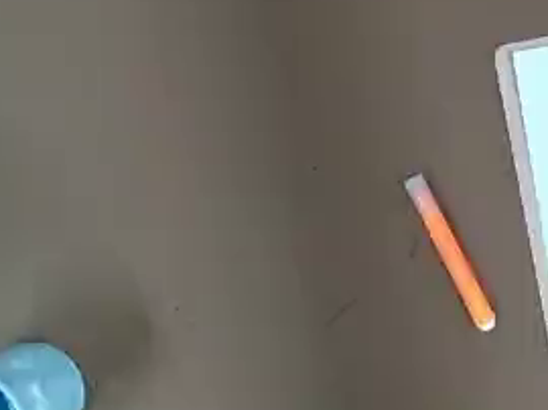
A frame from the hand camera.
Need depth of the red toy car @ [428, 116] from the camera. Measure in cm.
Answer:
No red toy car in view, so I can't say.
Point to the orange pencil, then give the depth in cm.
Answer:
[451, 252], 59.7 cm
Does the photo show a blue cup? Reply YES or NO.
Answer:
YES.
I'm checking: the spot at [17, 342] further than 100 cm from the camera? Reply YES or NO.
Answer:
NO.
